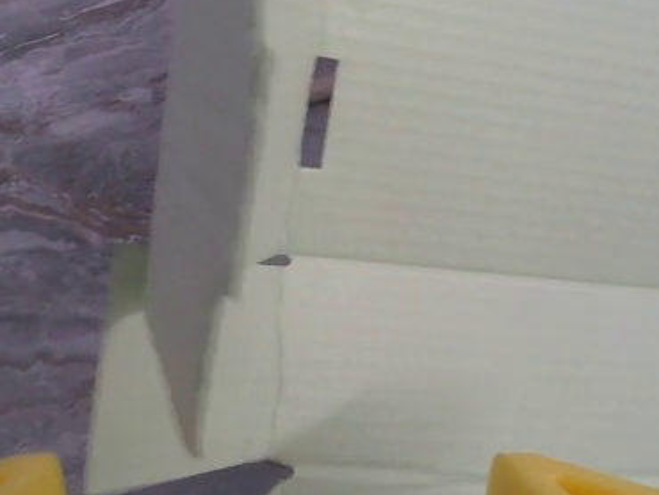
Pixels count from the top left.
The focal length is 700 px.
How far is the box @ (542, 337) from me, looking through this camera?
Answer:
Approximately 155 mm.
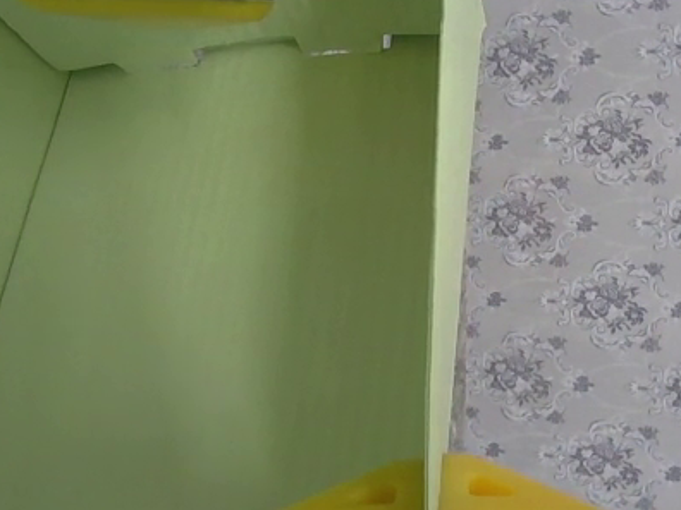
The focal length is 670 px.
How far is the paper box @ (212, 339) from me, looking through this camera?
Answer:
Approximately 184 mm.
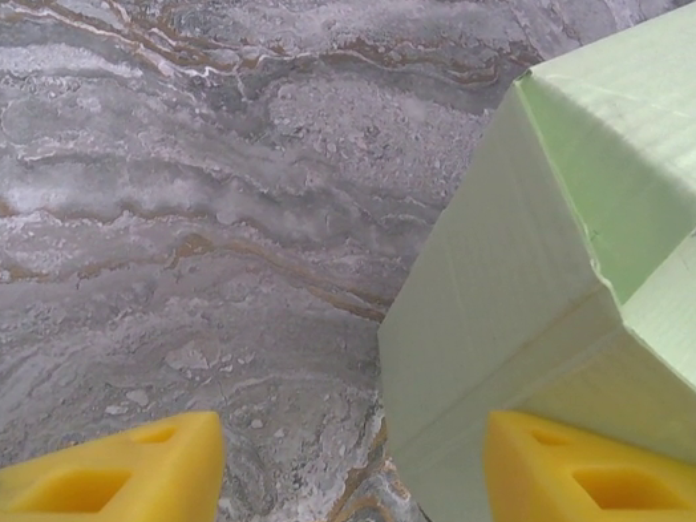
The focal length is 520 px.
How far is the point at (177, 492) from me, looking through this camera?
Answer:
Approximately 73 mm.
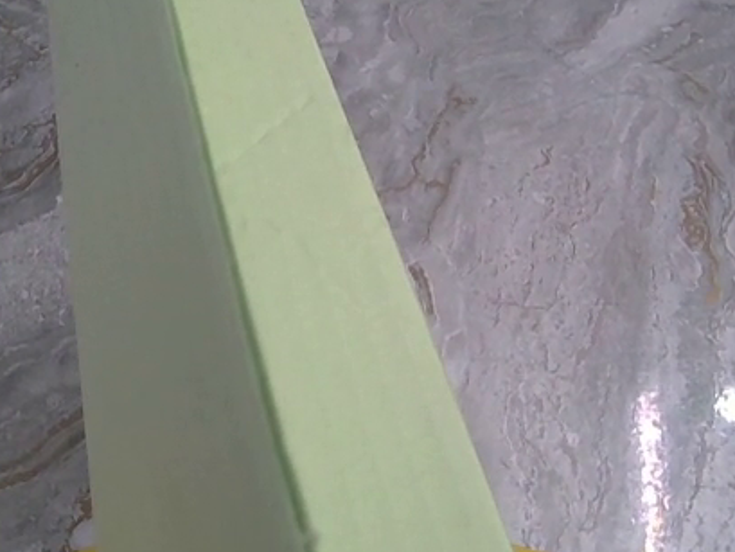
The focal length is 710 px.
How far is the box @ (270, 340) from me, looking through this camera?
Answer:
Approximately 70 mm.
